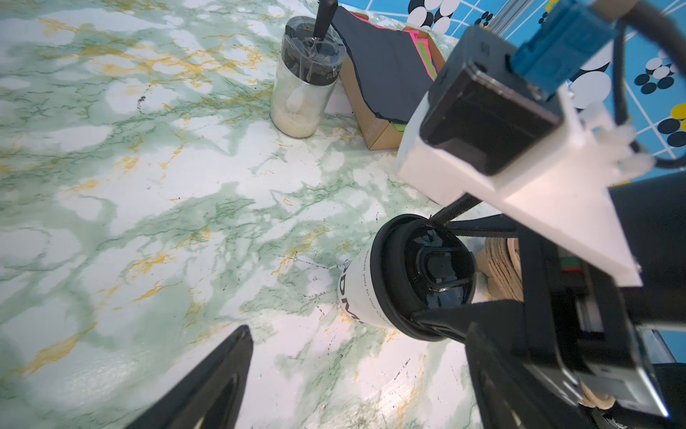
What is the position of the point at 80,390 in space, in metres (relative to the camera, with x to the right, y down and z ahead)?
(-0.187, 0.121, 0.163)

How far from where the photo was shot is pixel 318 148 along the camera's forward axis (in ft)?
1.063

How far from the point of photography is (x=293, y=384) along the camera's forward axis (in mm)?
214

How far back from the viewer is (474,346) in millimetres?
89

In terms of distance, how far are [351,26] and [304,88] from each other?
0.535ft

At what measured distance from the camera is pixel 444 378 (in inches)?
10.87

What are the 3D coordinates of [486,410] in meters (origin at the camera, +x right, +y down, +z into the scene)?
(0.043, 0.067, 0.081)

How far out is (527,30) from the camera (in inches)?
26.09

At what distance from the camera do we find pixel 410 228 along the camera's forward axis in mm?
179

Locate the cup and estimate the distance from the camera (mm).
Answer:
(363, 293), 187 mm

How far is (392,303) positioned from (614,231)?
11.6cm

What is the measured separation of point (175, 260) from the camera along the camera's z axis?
211mm

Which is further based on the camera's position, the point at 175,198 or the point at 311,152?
the point at 311,152

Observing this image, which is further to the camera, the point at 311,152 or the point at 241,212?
the point at 311,152

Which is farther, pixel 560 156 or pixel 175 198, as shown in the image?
pixel 175 198

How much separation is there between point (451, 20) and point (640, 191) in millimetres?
736

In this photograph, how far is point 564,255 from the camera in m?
0.097

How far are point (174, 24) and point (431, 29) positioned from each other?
604mm
